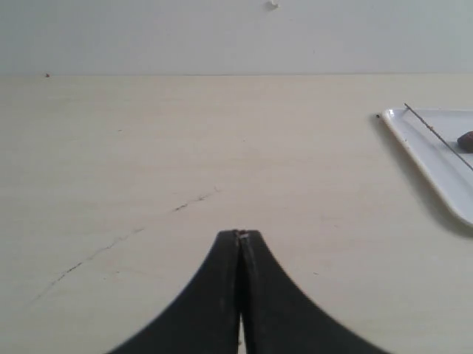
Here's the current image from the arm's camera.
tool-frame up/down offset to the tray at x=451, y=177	9.7 cm down.
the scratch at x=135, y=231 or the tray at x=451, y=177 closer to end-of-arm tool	The scratch.
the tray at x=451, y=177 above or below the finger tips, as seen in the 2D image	Above.
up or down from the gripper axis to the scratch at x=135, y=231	Down.
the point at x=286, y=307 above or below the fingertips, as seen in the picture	Below.
